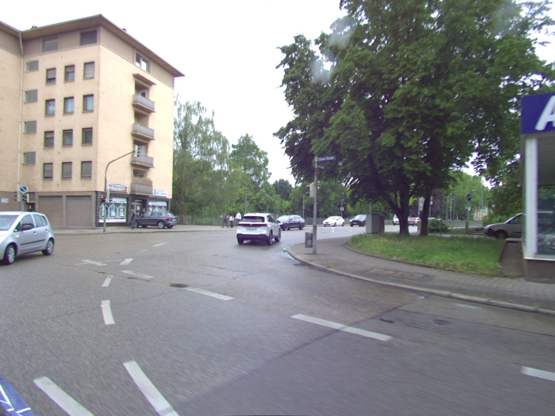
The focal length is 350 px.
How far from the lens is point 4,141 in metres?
30.9

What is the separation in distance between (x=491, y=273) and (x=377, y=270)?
2900 millimetres

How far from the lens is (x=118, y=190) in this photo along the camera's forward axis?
3165 cm

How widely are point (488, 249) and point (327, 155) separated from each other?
25.0ft

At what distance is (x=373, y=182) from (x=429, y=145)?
351 cm

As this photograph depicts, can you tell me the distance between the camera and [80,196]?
97.9ft

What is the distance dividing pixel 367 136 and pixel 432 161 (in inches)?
182

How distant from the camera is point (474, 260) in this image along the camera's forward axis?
10010 mm

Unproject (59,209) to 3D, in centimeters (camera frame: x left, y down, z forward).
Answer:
(1962, 14, 3078)

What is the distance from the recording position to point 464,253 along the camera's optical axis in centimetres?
1130

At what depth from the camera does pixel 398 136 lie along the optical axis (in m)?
15.1

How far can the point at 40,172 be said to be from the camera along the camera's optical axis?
103 feet

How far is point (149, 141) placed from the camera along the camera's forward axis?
117 feet

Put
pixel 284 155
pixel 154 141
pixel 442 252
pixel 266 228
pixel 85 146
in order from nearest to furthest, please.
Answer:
pixel 442 252 < pixel 266 228 < pixel 284 155 < pixel 85 146 < pixel 154 141

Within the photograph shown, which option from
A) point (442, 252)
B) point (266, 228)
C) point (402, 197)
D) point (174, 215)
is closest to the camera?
point (442, 252)

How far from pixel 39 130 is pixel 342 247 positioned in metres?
30.4

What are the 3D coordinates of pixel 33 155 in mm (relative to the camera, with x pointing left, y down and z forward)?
(22793, -4730, 31858)

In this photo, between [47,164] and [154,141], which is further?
[154,141]

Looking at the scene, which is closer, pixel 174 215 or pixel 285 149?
pixel 285 149

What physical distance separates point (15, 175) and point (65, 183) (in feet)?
19.2

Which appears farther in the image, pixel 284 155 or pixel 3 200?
pixel 3 200

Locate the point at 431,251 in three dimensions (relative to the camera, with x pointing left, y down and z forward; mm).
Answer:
(-5331, 1468, 12118)

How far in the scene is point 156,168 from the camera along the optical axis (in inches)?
1467
